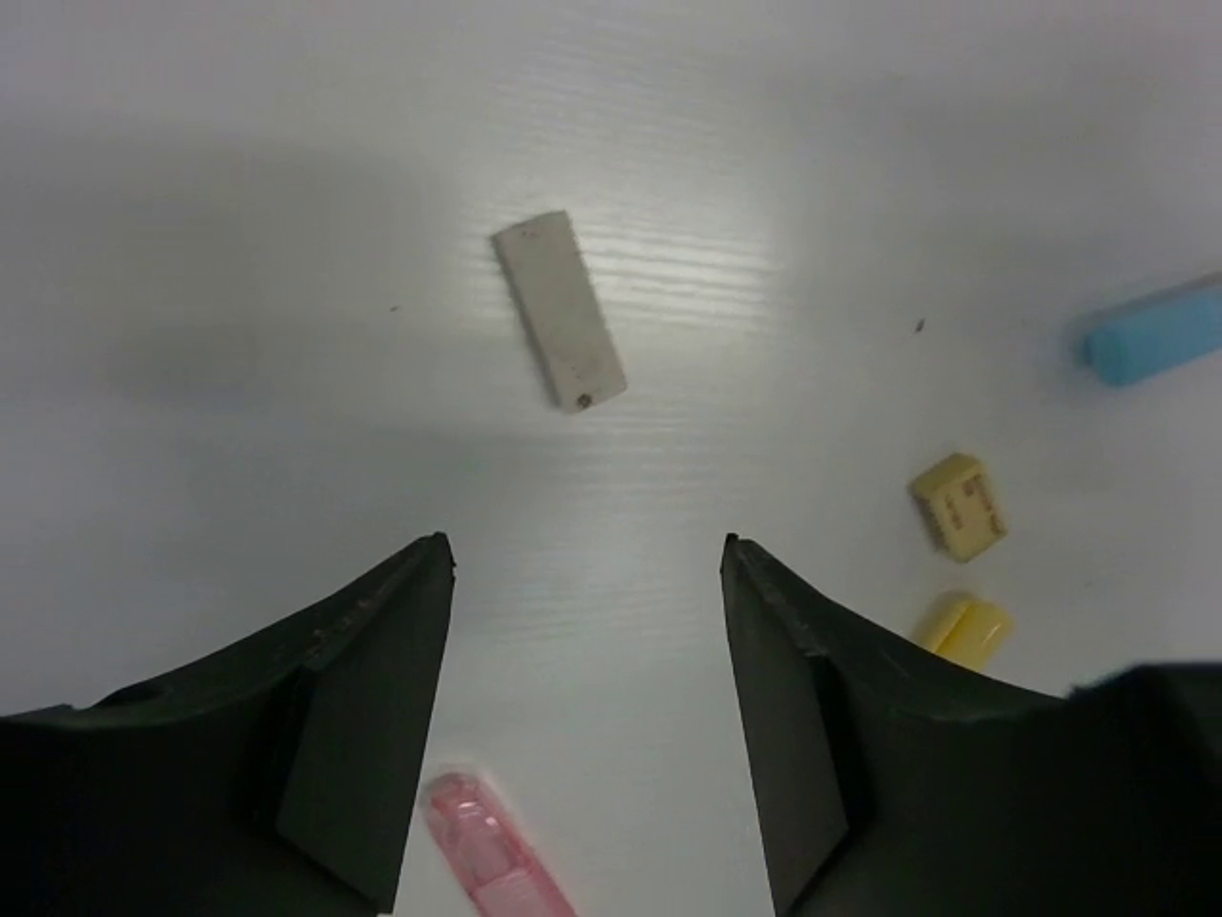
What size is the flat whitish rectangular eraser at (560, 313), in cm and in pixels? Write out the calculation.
True size ≈ 5.6 cm
Edge pixels: (525, 219), (594, 404)
Size in pixels = √((594 − 525)² + (404 − 219)²) = 197 px
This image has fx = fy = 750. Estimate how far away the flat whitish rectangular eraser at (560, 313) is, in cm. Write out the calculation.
Distance from the camera = focal length × true size / size in pixels = 750 × 5.6 / 197 = 21.3 cm
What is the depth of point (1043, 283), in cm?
25.8
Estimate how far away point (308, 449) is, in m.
0.211
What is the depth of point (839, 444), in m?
0.253
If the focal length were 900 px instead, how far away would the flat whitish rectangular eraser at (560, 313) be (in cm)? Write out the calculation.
Distance from the camera = focal length × true size / size in pixels = 900 × 5.6 / 197 = 25.6 cm
